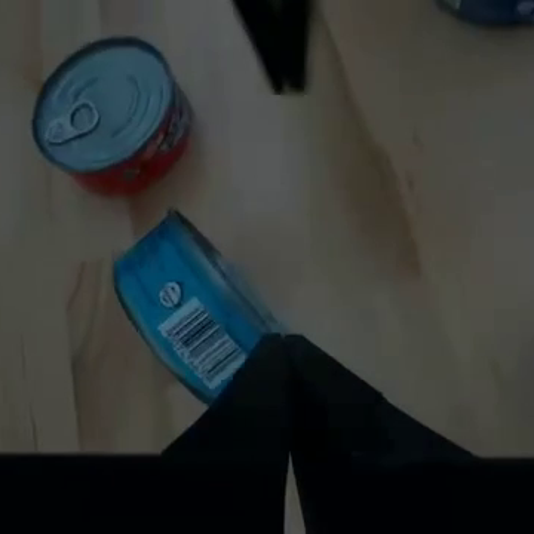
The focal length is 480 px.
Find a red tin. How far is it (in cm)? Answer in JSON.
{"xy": [114, 110], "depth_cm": 26.1}
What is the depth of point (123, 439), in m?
0.237
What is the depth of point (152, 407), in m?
0.238
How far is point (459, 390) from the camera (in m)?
0.205
